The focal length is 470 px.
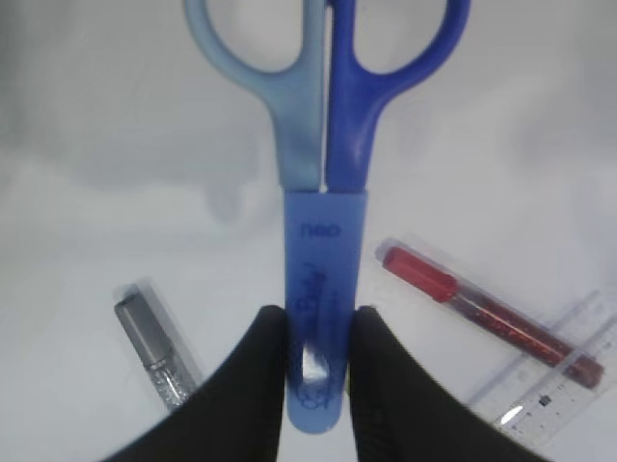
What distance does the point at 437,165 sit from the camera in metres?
0.214

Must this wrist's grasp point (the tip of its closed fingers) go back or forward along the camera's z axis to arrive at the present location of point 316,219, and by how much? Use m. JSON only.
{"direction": "back", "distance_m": 0.021}

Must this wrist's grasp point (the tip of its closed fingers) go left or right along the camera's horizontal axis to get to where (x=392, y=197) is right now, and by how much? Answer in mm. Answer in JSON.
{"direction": "right", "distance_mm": 36}

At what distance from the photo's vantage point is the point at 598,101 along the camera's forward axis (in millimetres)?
214

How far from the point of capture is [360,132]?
96 millimetres

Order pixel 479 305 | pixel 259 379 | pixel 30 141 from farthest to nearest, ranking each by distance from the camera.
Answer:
pixel 479 305, pixel 30 141, pixel 259 379

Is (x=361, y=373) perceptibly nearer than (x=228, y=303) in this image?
Yes

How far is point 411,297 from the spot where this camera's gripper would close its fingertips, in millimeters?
118

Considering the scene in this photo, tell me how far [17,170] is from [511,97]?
0.213 m

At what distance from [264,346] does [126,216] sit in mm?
135

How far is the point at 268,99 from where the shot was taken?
0.095 meters

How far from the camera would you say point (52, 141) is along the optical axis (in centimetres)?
19.8

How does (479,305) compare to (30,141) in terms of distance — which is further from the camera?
(479,305)

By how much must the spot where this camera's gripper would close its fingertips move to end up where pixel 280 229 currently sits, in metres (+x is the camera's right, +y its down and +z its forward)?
(-0.016, -0.025, 0.094)

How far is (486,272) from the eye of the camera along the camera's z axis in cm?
22.9

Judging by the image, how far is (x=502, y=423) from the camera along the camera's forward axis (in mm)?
246

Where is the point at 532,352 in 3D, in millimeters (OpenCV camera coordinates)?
(108, 67, 232)

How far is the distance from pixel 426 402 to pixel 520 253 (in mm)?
173

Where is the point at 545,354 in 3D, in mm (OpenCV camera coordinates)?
(114, 68, 232)

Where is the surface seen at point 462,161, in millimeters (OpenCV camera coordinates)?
(69, -24, 215)

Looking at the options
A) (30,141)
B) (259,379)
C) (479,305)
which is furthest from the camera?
(479,305)

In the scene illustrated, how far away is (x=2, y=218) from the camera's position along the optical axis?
20.3cm

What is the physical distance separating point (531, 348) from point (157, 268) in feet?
0.591

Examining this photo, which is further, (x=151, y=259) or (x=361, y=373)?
(x=151, y=259)

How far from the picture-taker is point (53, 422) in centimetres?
22.6

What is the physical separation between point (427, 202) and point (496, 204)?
3.2cm
